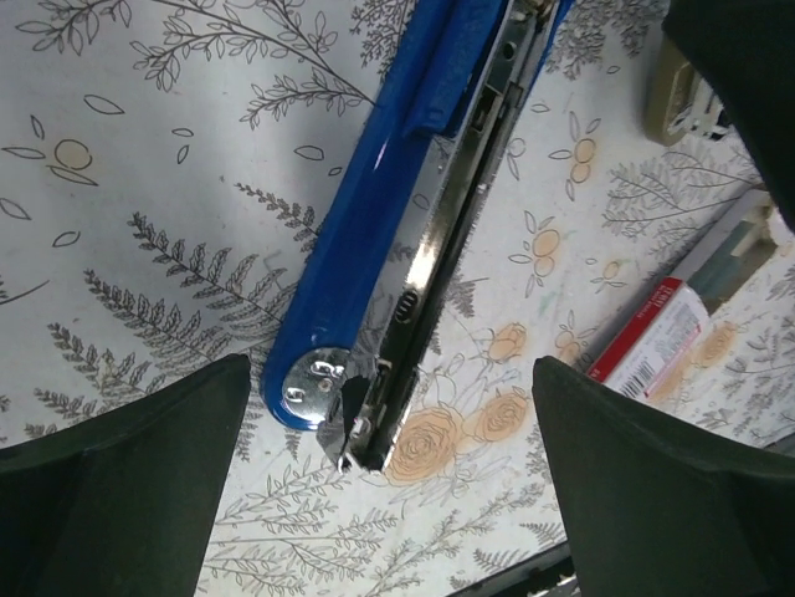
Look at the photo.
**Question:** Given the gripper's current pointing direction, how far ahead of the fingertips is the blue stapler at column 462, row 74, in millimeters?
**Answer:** 44 millimeters

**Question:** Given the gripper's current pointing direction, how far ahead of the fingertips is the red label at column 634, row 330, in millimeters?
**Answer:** 50 millimeters

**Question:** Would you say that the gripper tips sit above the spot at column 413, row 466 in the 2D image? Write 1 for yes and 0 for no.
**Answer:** 1

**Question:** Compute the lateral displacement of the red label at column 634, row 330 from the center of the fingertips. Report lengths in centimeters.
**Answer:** right 11.1 centimeters

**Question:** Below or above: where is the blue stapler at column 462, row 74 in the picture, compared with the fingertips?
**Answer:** above

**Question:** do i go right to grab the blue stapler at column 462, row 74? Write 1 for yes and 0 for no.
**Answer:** 1

